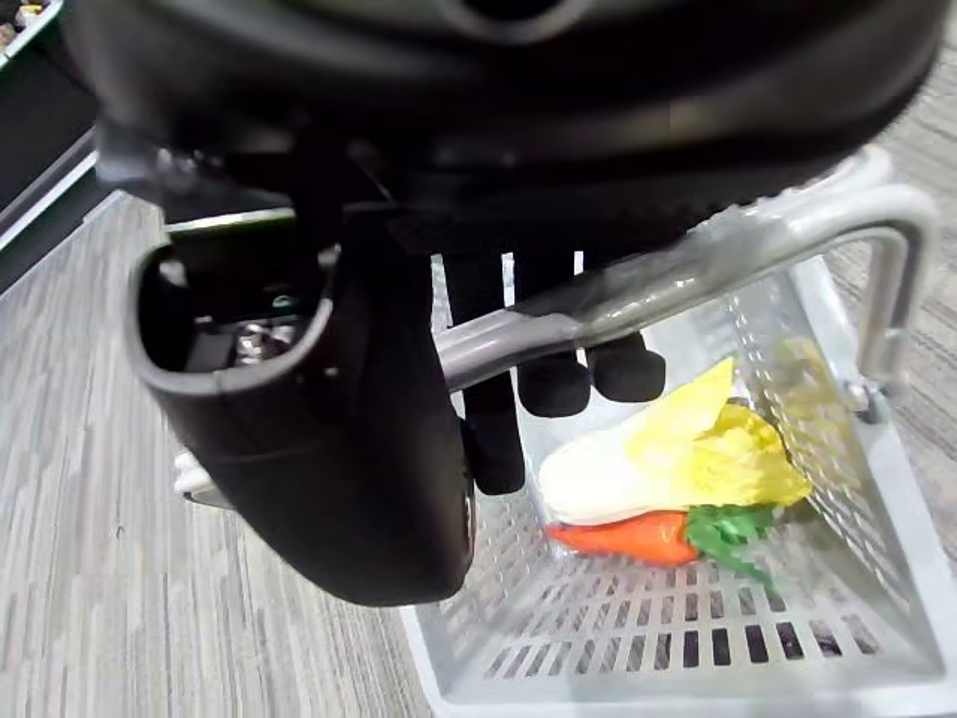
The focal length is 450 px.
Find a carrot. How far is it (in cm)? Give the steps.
Pixel: (649, 537)
Edge pixels: (555, 538), (684, 538)
Span in the image = 684 - 555 = 129 px
True span: about 10.4 cm
Distance from the camera = focal length * true span / span in the image = 450 * 10.4 / 129 = 36.3 cm
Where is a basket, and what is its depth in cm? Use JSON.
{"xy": [549, 631], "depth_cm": 31.3}
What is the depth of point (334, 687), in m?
0.647
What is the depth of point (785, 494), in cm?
31.3
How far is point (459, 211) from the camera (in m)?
0.054
